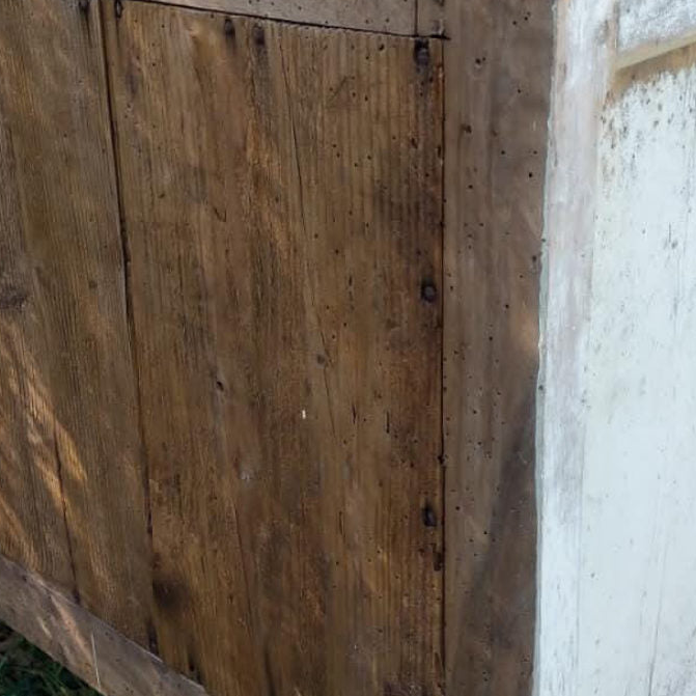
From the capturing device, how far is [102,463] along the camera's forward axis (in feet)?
6.61

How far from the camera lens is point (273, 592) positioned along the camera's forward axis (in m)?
1.77

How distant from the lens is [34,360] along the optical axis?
6.80 feet

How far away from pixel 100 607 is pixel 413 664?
0.78 meters

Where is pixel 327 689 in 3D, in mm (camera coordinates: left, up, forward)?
(28, -457, 1738)

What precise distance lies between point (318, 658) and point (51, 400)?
64cm

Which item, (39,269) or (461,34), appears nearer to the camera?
(461,34)

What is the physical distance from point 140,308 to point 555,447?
69cm

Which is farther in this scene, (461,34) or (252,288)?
(252,288)

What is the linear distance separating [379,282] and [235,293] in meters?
0.27

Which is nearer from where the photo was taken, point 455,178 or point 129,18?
point 455,178

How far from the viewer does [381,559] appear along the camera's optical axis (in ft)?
5.13

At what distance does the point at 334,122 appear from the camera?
4.58 feet

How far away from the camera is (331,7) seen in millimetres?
1346

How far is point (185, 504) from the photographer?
187 cm

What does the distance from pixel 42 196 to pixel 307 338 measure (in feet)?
1.90

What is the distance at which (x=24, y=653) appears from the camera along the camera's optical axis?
2855 millimetres

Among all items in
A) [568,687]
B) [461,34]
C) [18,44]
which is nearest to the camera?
[461,34]

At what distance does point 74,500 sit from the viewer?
2118mm

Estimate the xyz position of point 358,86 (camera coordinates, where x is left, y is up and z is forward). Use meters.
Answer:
(-0.01, 0.27, 1.36)

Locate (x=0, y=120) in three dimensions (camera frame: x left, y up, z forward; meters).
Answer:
(0.52, 0.34, 1.93)

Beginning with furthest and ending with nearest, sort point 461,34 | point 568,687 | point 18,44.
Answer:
point 18,44 → point 568,687 → point 461,34

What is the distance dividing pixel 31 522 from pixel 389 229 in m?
1.15
